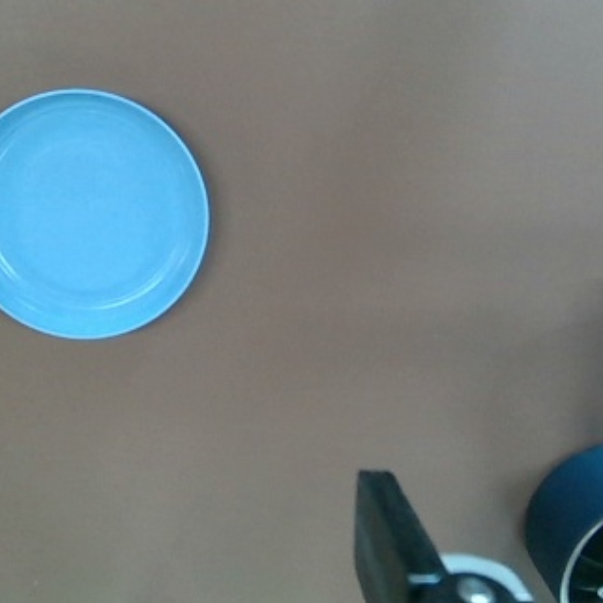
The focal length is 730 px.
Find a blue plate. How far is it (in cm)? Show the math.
Location: (83, 203)
Edges: (81, 90), (81, 338)
Apparent size = 338 - 90 = 248 px
Physical size ≈ 20.2 cm
Depth = focal length * physical size / apparent size = 730 * 20.2 / 248 = 59.5 cm
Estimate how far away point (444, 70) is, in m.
0.563
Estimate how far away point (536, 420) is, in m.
0.629
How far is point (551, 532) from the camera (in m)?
0.606
